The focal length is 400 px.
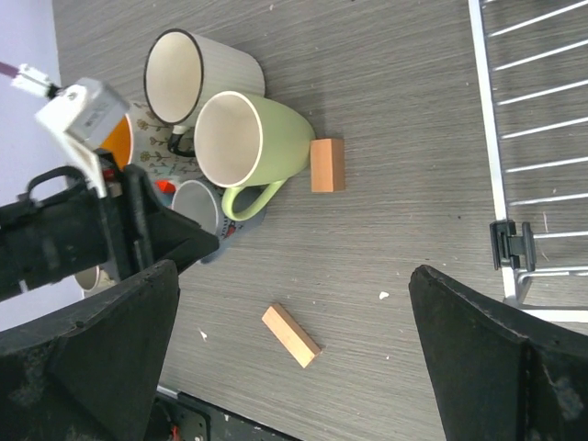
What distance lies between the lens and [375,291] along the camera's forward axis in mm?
388

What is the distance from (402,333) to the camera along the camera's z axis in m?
0.38

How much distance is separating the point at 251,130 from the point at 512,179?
0.24 m

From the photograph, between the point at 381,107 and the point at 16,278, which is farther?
the point at 381,107

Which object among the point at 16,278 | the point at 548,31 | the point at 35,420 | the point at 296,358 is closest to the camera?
the point at 35,420

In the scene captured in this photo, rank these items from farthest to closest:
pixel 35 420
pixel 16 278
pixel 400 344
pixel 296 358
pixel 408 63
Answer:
pixel 296 358, pixel 400 344, pixel 408 63, pixel 16 278, pixel 35 420

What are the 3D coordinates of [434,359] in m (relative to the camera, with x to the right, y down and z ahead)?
(0.044, 0.043, 0.122)

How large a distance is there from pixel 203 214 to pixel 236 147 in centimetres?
7.7

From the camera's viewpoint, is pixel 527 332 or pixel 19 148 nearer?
pixel 527 332

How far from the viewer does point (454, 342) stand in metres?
0.11

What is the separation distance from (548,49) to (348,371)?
33.9cm

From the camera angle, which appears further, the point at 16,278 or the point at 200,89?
the point at 200,89

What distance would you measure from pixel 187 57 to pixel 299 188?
0.17 meters

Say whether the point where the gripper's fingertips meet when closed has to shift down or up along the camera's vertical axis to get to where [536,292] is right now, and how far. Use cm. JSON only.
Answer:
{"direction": "down", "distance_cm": 3.7}

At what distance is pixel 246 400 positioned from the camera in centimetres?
51.1

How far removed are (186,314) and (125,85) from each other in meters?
0.34

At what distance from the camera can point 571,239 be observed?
0.952 ft

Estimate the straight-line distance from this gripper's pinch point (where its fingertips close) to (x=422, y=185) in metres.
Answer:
0.24

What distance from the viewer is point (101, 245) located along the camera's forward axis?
0.29 meters

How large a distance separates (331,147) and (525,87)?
0.16 meters

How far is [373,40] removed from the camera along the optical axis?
0.36 meters

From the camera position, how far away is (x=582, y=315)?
0.21m

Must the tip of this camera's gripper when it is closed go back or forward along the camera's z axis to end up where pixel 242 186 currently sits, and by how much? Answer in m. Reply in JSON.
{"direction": "forward", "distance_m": 0.200}

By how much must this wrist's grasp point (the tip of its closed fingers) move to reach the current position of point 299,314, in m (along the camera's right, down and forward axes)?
(0.007, 0.086, 0.296)

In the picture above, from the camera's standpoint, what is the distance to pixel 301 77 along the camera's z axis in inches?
16.15

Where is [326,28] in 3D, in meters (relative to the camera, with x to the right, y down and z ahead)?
(0.032, -0.187, 0.387)

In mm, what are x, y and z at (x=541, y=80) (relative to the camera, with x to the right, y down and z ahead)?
(184, -104, 290)
